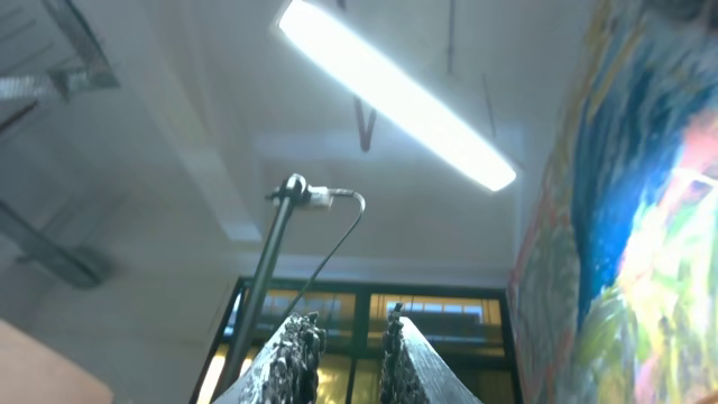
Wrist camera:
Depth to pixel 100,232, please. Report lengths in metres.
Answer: 3.838 metres
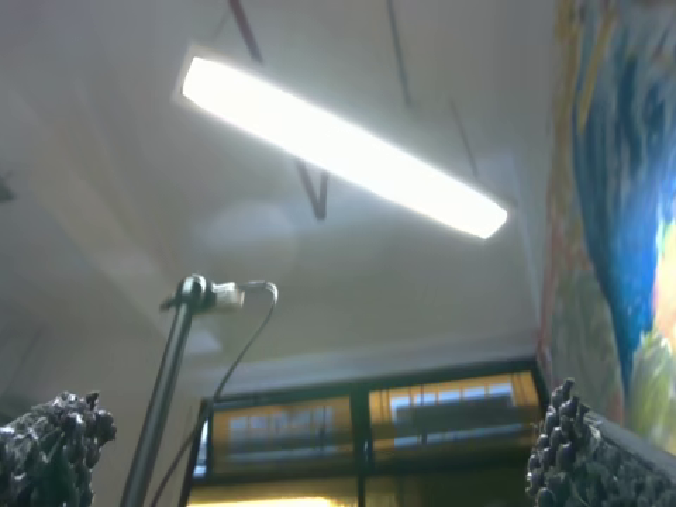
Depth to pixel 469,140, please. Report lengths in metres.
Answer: 2.385 metres
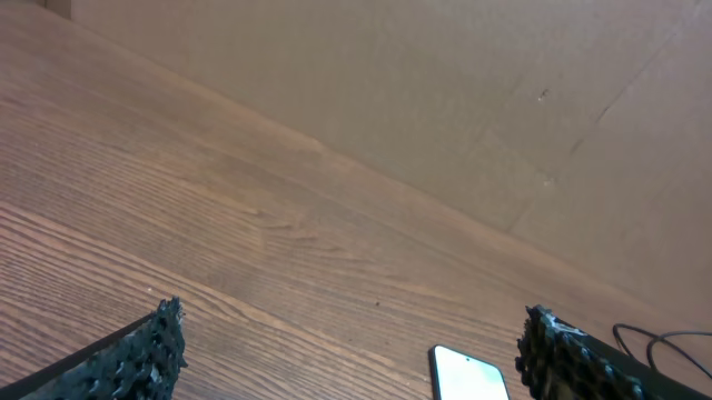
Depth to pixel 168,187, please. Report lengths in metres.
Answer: 0.360 metres
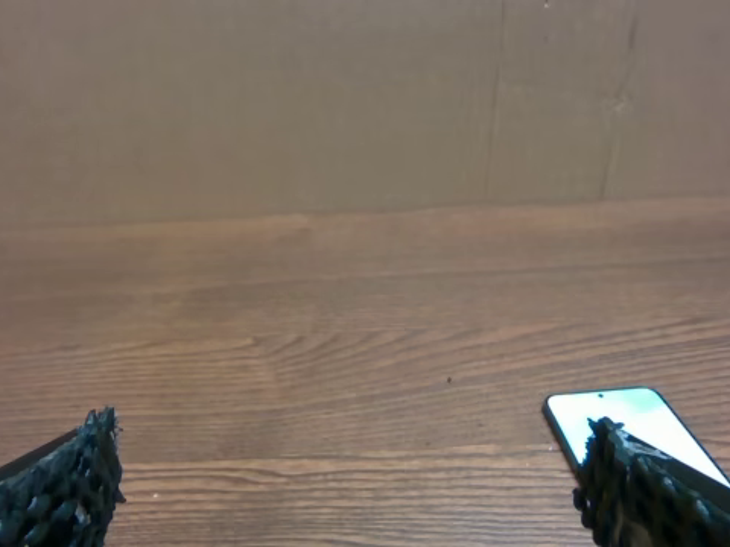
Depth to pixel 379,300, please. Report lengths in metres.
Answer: 0.445 metres
